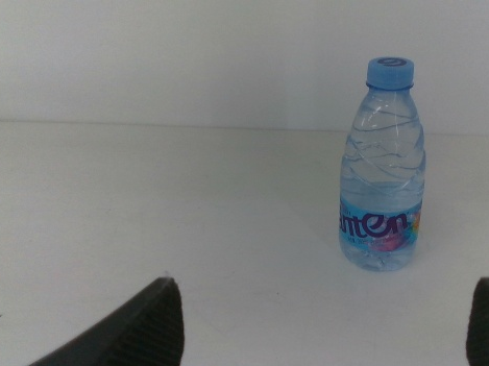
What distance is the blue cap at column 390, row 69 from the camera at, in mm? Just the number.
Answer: 312
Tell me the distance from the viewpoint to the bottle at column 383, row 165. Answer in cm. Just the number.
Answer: 33.9
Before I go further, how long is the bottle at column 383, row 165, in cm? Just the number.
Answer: 16.5
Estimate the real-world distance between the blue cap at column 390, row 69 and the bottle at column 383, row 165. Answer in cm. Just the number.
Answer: 6.8
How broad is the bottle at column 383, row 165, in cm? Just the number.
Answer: 6.1
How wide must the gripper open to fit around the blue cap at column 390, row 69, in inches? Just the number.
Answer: 1.2
